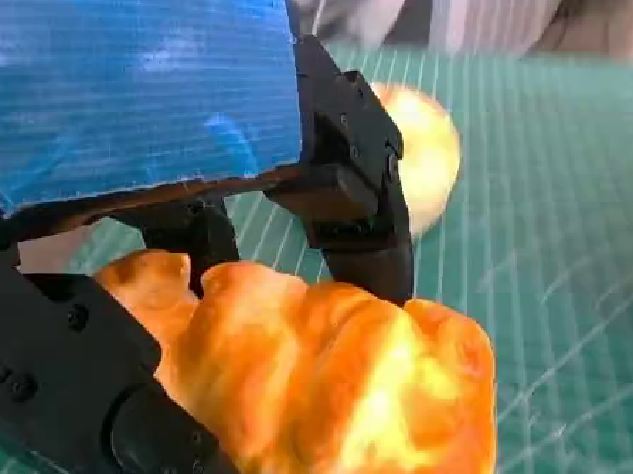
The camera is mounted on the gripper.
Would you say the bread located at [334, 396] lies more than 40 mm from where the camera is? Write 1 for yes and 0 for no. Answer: 1
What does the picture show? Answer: A black robotic gripper with a blue-covered part is at a lumpy orange-brown item that looks like bread, with a rounder item behind it on a green gridded mat.
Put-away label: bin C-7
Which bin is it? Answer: C-7
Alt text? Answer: Robot gripper with bread-like item
